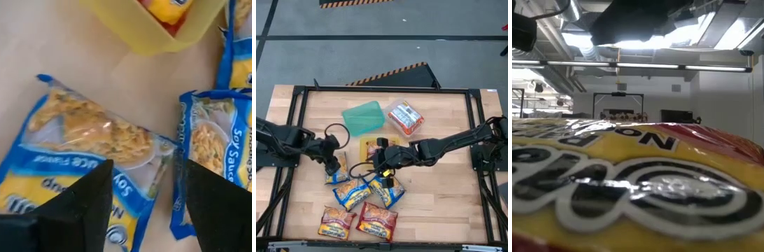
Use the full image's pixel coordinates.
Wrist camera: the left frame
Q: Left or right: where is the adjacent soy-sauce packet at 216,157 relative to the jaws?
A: right
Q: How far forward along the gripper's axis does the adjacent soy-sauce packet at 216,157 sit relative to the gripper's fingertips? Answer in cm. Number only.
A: 10.0
